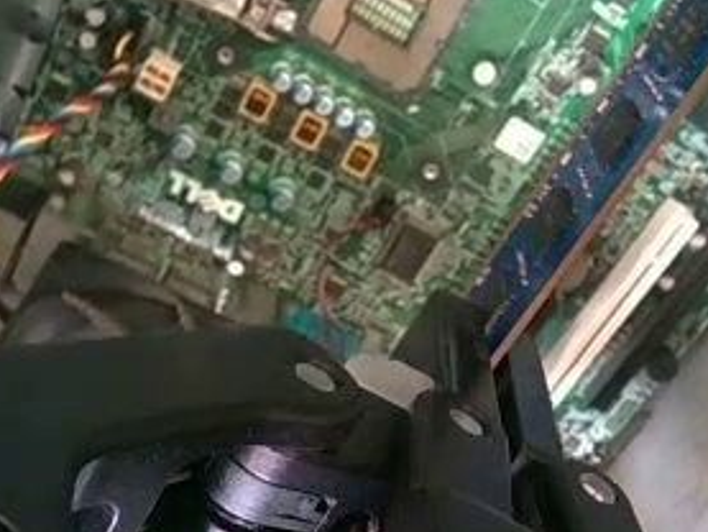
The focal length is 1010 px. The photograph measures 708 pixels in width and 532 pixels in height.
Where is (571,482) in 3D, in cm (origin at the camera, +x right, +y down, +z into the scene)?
(2.7, 2.6, 12.0)

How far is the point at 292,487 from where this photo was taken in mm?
108

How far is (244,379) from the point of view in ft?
0.344

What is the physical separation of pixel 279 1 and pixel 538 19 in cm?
7.9

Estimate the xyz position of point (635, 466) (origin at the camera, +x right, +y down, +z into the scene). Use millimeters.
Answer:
(107, 76, 371)

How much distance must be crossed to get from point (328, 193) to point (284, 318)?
5.0 centimetres

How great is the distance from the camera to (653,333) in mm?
356

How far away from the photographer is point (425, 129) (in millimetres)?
337

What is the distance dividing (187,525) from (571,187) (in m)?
0.080

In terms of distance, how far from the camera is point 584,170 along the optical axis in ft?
0.500

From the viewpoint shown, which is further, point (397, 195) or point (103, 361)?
point (397, 195)

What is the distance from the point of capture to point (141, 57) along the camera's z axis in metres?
0.330

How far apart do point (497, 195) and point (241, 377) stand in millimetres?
251

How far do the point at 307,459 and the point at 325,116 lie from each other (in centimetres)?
23.8

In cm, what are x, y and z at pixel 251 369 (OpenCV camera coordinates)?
(-1.1, 1.1, 10.8)

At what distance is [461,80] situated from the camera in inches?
12.98

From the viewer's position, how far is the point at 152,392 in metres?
0.096

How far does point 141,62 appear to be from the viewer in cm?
33.0

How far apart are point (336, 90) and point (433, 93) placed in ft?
0.101

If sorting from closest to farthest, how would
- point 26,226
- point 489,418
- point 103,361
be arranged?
point 103,361 → point 489,418 → point 26,226

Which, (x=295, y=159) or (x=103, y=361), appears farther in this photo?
(x=295, y=159)

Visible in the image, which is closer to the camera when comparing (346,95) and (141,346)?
(141,346)

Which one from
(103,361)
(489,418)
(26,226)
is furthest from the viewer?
(26,226)
